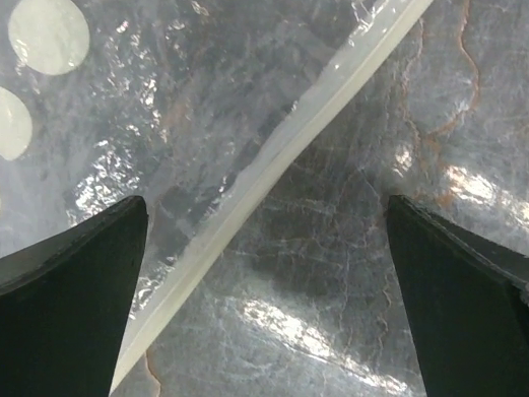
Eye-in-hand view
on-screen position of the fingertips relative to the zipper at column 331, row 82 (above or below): below
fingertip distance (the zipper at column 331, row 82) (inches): 1.9
